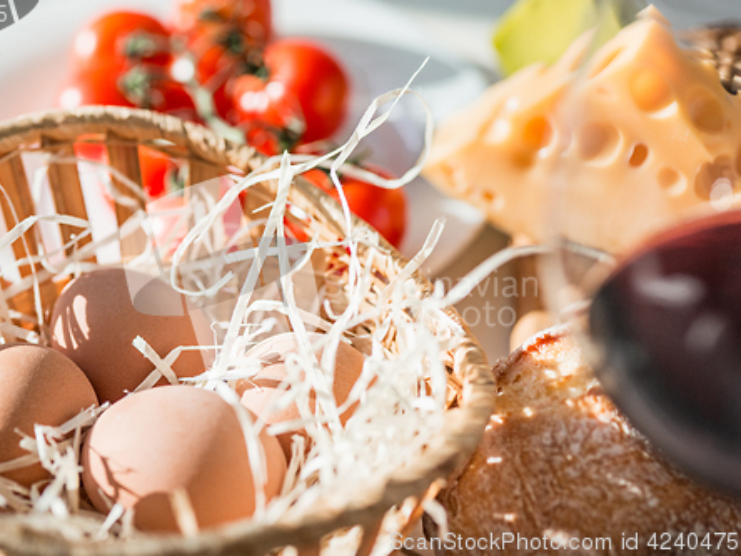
What's the grasp width for the brown egg at (176, 458)? Answer in inches. -> Somewhere near 1.9 inches.
How far should the jaws open to grab the red tomato at (294, 94)? Answer in inches. -> It's about 1.8 inches across.
What is the distance between the camera and the red tomato at (294, 94)? Answer in inches. -> It's about 17.0 inches away.
